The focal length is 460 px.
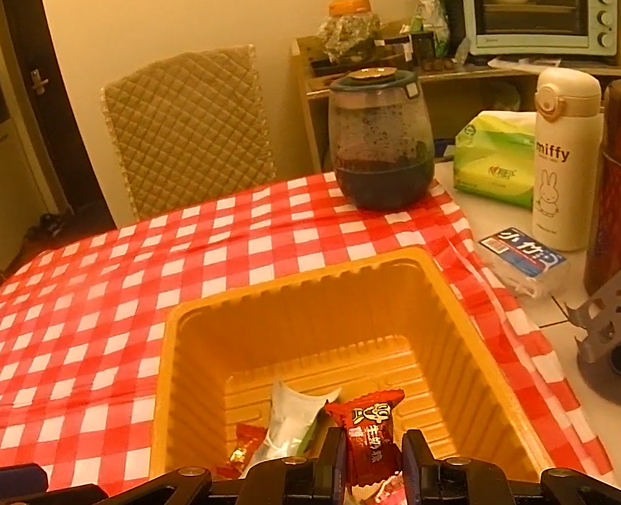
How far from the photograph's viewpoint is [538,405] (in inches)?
11.24

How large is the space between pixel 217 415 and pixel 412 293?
179 millimetres

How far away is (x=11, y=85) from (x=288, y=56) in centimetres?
237.6

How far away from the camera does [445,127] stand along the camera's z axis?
4.672 feet

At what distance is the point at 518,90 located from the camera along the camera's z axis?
42.99 inches

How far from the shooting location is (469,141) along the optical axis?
0.557 metres

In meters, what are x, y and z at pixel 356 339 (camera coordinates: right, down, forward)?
(0.038, 0.072, 0.381)

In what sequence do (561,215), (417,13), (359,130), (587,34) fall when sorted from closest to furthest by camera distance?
(561,215) < (359,130) < (587,34) < (417,13)

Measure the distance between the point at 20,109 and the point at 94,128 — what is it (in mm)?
1875

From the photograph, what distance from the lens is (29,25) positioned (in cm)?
249.7

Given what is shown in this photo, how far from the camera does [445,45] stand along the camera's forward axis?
1143 millimetres

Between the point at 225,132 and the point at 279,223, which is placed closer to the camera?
the point at 279,223

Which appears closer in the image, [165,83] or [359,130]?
[359,130]

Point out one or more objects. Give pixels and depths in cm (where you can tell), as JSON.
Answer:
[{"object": "yellow plastic tray", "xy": [261, 309], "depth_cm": 36.8}, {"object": "white-and-green packet", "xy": [291, 417], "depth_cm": 30.2}, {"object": "tissue pack", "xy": [490, 159], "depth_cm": 54.3}, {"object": "white Miffy bottle", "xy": [563, 159], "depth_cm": 39.0}, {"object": "red candy wrapper", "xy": [367, 438], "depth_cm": 13.2}, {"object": "dark glass jar", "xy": [381, 145]}]

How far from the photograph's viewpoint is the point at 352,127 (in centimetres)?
52.7

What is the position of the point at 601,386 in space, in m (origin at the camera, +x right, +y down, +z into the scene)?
(0.215, 0.094, 0.289)

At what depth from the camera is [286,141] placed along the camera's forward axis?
1445 millimetres

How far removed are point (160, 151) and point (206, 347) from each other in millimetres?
977
